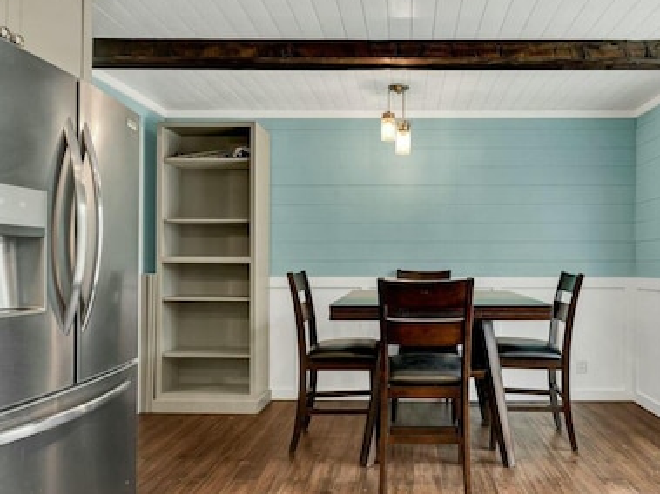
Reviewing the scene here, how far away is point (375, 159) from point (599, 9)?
212 centimetres

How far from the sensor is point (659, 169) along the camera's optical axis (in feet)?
11.9

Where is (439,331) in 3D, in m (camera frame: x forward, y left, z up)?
(2.35, -0.51, -0.39)

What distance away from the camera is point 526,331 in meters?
4.15

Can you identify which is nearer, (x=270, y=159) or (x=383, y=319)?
(x=383, y=319)

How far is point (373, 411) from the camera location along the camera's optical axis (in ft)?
9.50

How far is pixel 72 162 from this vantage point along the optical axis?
1.84 m

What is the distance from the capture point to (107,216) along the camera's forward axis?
6.69 feet

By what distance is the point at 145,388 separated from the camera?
415cm

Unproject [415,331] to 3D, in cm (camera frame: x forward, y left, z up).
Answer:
(237, -40, -39)

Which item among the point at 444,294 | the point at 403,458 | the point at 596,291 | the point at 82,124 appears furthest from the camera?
the point at 596,291

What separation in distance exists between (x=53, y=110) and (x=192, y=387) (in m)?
3.00

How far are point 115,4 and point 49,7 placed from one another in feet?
1.88

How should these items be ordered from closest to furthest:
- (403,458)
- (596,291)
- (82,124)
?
1. (82,124)
2. (403,458)
3. (596,291)

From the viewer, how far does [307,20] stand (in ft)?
9.16

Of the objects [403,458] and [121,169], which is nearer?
[121,169]

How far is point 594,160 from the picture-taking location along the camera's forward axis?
4.05 metres

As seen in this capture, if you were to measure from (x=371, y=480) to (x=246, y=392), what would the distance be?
71.2 inches

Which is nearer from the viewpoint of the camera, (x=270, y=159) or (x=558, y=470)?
(x=558, y=470)

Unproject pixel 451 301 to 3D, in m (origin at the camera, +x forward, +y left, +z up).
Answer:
(2.30, -0.56, -0.25)

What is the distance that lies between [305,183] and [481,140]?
1.49m

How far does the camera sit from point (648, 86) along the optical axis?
3468 mm

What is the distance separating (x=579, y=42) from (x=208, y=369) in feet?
11.7
